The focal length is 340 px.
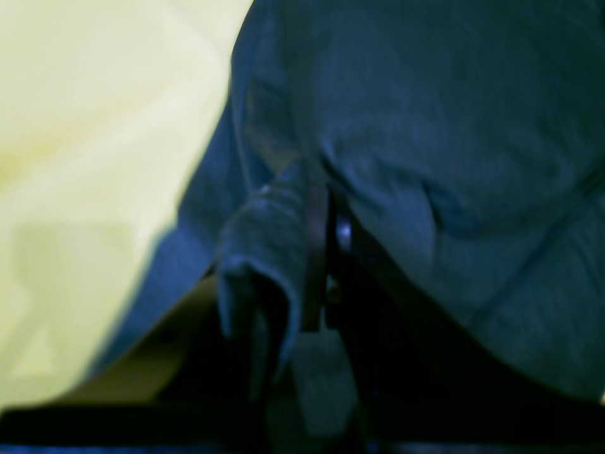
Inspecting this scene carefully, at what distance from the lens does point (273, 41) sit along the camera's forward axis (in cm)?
20.5

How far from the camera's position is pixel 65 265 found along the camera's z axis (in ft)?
0.45

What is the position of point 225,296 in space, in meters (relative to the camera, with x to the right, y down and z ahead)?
(-0.018, 0.016, 0.078)

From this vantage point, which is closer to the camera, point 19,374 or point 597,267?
point 19,374

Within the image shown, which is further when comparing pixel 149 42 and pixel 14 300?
pixel 149 42

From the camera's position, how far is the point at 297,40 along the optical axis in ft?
0.69

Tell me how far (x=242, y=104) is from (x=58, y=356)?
14.2cm

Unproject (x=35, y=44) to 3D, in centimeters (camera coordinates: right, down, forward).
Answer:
(-12.7, -8.7, 16.2)

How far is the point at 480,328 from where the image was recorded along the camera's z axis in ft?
0.58

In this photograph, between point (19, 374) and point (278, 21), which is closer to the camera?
point (19, 374)

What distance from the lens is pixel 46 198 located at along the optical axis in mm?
142

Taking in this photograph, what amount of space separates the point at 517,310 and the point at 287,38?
0.678 feet

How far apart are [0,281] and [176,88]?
12.0 cm

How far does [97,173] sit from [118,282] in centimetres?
5.1

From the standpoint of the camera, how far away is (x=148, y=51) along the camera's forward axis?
0.609ft

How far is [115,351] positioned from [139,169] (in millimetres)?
79

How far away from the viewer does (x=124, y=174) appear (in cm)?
15.4

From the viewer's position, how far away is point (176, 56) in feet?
0.63

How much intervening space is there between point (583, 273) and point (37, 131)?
0.30 m

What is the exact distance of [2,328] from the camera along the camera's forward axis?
0.406 feet

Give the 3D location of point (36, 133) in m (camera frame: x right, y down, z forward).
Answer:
(-0.117, -0.041, 0.151)
